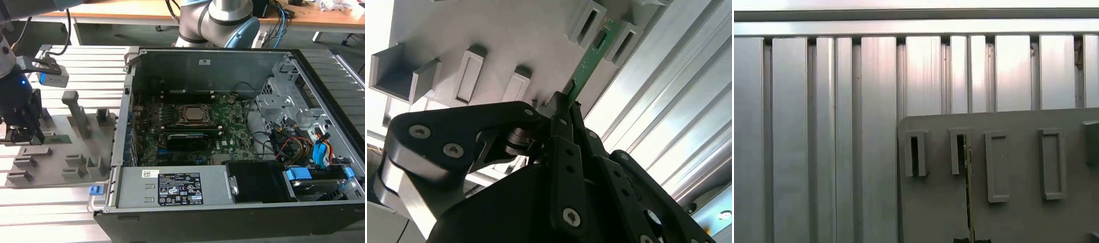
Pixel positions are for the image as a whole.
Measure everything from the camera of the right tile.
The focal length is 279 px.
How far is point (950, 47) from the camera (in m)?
0.250
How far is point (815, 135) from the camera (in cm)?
24.7
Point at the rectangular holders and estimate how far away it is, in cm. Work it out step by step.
Pixel: (1050, 163)
Opposite edges: (1050, 129), (1055, 199)
Size in the image = √((1055 − 1050)² + (199 − 129)²) = 70 px
True size ≈ 5.7 cm
Distance from the camera = focal length × true size ÷ size in the image = 279 × 5.7 ÷ 70 = 22.7 cm
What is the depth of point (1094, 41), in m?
0.247
